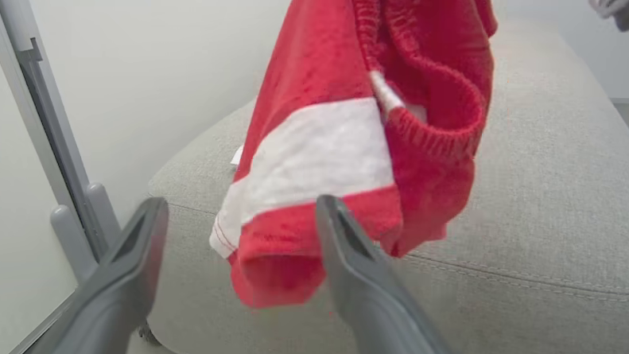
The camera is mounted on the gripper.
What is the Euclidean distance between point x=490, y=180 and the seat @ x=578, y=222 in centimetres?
Around 7.1 cm.
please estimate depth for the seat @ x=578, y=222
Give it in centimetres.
Around 32.1 cm.
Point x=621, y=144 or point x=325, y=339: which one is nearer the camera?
Point x=325, y=339.
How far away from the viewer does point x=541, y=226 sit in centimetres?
Around 32.1 cm.
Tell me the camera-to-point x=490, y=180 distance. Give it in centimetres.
Around 36.5 cm.
